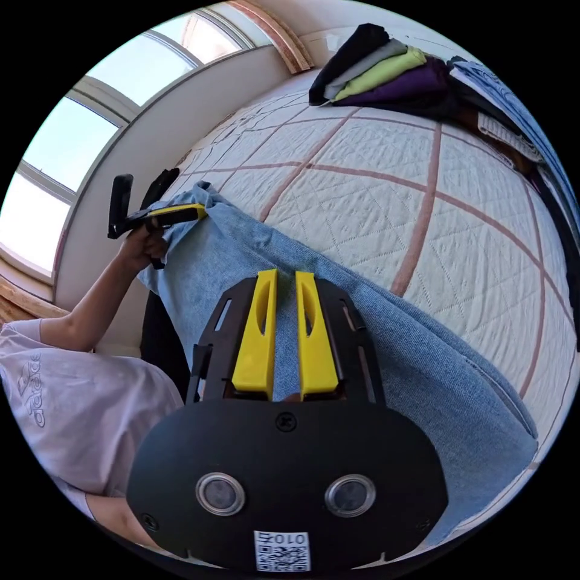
Which has the lower depth value, the spot at (328, 382) or the spot at (174, 403)?

spot at (328, 382)

Compute the depth of the spot at (150, 367) in camera coordinates. (in millimetres) A rough figure will do. Number only.

289

Looking at this photo, what's the depth of the spot at (414, 289), in millimetres? A rough figure will do. Number only.

103

From the camera, how far is the spot at (410, 397), in millimetres? A rough figure will do. Number only.

88

Out of the spot at (289, 299) and the spot at (191, 301), which one is the farther away?

spot at (191, 301)

